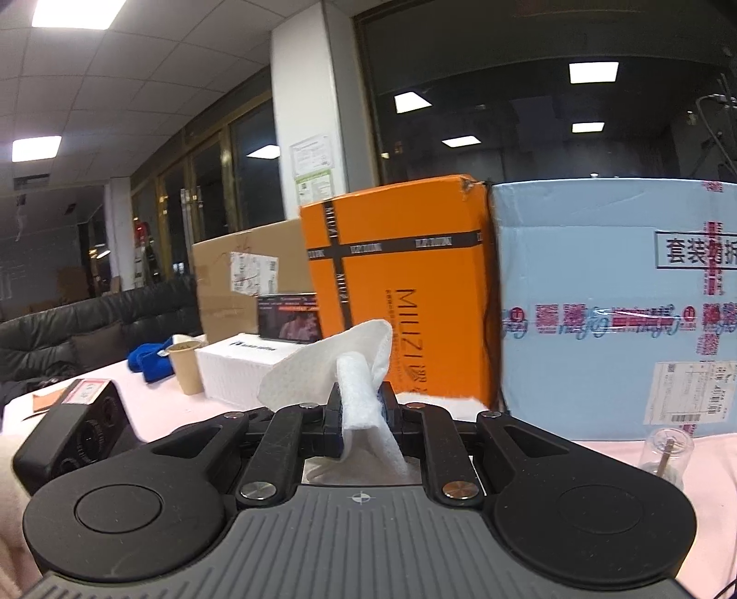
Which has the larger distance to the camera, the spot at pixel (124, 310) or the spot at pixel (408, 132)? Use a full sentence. Ranking the spot at pixel (124, 310) and the spot at pixel (408, 132) by depth, the farther comes out as the spot at pixel (408, 132).
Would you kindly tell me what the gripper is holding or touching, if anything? The gripper is holding a soft white piece of tissue or cloth between its jaws.
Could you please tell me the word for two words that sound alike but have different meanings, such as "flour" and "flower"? Homophones
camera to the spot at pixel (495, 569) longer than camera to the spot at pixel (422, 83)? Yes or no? No.
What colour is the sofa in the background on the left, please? The sofa is black.
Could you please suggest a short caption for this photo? Gripper at a table of boxes
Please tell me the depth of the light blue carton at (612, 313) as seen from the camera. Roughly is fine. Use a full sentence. Looking through the camera, the light blue carton at (612, 313) is about 0.3 m away.
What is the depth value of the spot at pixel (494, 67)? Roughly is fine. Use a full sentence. The z-distance from the camera to the spot at pixel (494, 67) is 2.2 m.
